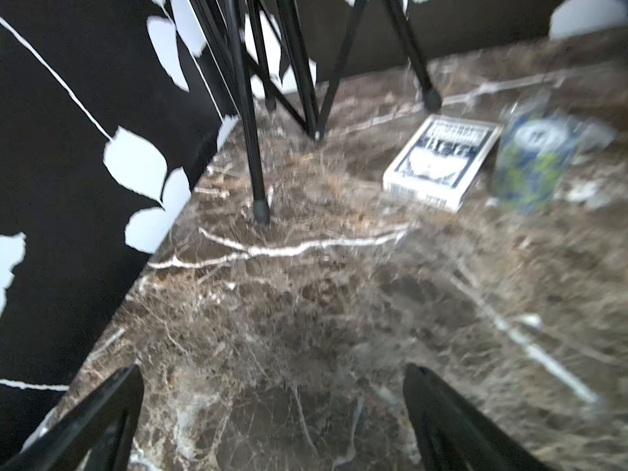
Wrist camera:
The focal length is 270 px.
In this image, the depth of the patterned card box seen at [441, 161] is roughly 0.24 metres.
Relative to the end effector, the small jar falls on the right.
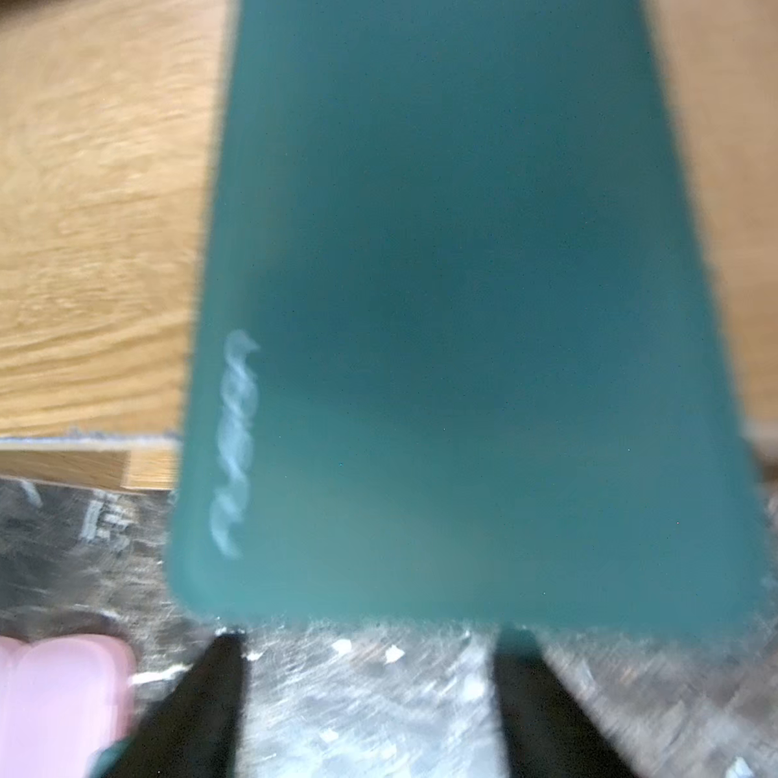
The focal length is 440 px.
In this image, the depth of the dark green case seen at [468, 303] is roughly 0.07 metres.
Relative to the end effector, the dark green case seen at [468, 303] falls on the right.
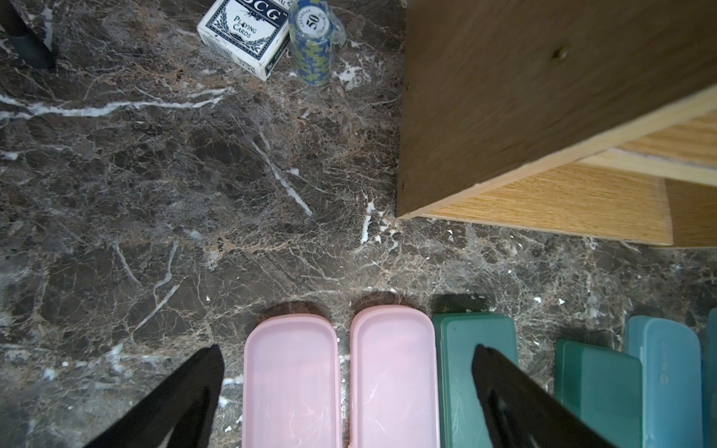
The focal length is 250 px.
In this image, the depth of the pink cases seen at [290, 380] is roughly 0.20 metres.
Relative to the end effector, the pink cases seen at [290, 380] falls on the left.
